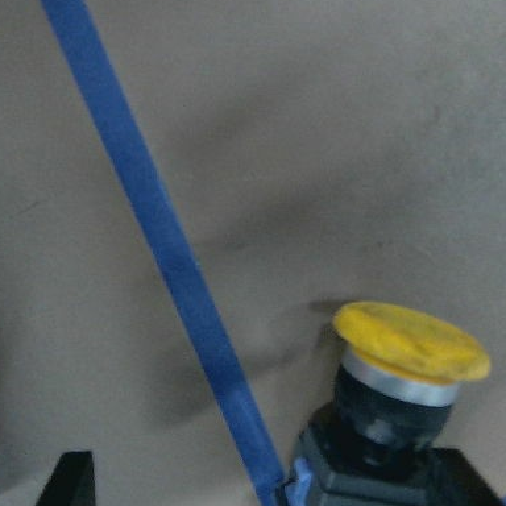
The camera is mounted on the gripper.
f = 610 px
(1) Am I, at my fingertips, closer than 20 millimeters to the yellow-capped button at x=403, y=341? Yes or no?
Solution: No
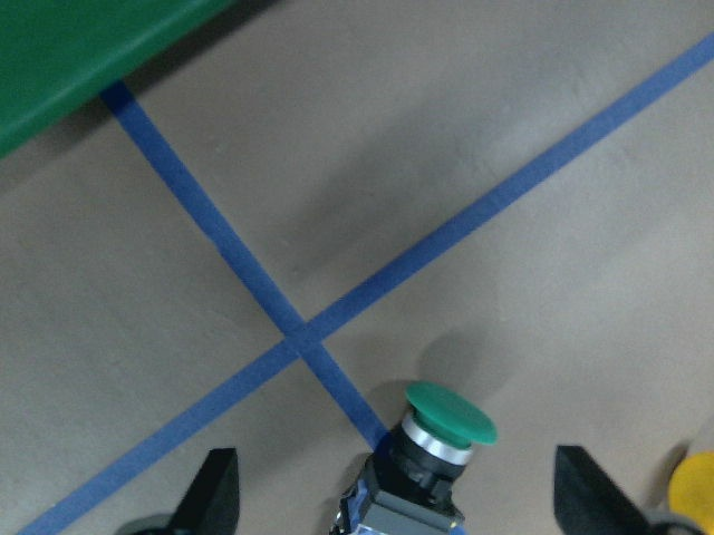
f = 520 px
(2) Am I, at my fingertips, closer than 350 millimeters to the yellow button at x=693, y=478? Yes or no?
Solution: Yes
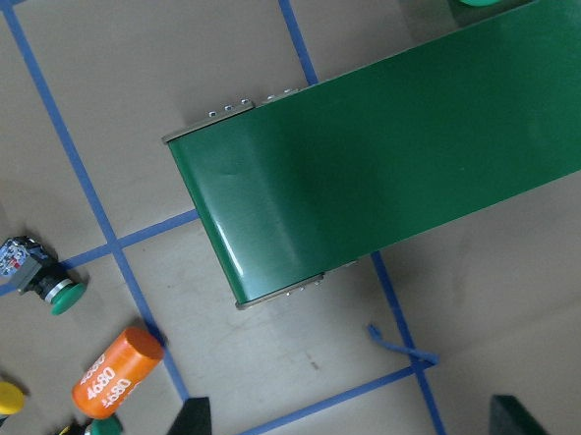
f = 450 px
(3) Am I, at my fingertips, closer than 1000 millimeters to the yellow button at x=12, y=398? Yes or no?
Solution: Yes
